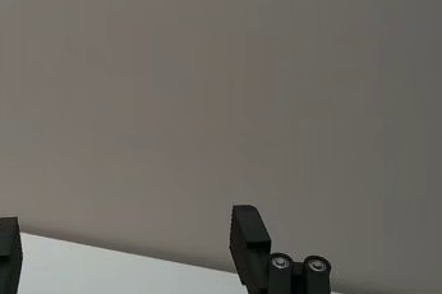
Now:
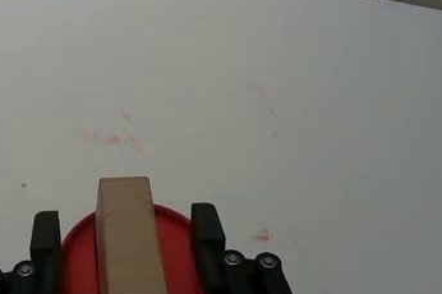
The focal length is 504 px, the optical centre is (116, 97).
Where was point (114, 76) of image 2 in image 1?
out of view
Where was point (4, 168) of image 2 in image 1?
out of view
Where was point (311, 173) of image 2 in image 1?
out of view
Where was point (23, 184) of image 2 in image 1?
out of view
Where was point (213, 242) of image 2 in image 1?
on the gripper
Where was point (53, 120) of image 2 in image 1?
out of view
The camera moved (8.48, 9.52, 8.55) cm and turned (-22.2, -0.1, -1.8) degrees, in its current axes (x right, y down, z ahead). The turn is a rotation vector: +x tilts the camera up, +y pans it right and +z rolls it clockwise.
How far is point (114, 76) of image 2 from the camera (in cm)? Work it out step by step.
Match in image 1: out of view, so can't triangulate
Depth ≈ 29.3 cm
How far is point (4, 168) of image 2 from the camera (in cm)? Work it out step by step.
Match in image 1: out of view, so can't triangulate
Depth ≈ 24.6 cm
